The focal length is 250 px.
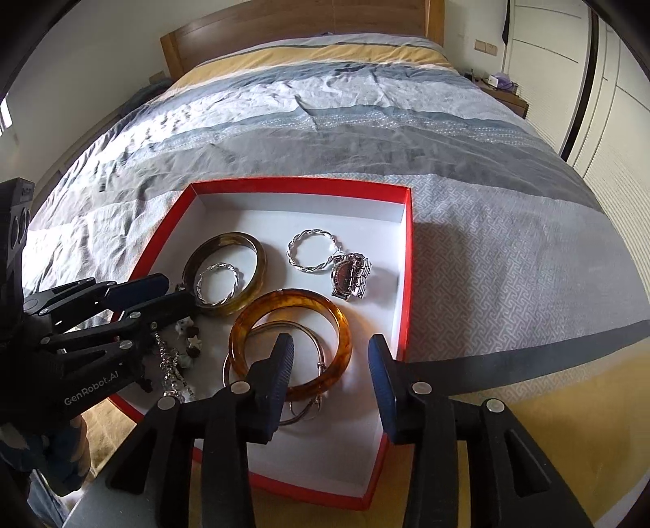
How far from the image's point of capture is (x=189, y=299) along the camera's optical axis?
15.1 centimetres

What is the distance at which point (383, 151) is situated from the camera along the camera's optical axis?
0.266 meters

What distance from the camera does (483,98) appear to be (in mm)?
458

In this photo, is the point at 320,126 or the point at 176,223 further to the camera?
the point at 320,126

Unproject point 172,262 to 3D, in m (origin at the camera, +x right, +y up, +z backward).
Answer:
(-0.145, 0.013, -0.197)

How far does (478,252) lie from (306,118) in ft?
1.132

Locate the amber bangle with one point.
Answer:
(341, 325)

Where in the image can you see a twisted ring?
[217,288]

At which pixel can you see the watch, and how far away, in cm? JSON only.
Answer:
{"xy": [351, 275], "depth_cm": 16.6}

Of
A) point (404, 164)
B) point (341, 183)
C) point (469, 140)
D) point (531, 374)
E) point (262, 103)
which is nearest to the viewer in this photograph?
point (531, 374)

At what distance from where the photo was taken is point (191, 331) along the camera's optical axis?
0.534ft

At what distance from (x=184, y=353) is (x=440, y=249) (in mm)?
209

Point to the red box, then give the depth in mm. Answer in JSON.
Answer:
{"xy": [406, 252], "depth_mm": 151}

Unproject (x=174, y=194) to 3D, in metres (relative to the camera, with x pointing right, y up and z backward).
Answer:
(-0.202, 0.106, -0.265)

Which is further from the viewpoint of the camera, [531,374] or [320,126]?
[320,126]

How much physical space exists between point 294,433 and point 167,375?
98 mm

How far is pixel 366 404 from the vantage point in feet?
0.438

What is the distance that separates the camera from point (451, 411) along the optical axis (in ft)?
0.209

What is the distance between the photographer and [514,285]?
15.8 centimetres

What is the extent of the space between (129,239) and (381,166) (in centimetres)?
31.3

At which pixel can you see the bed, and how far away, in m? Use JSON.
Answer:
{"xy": [508, 243], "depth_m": 0.179}

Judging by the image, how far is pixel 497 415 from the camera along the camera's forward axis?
0.189 ft
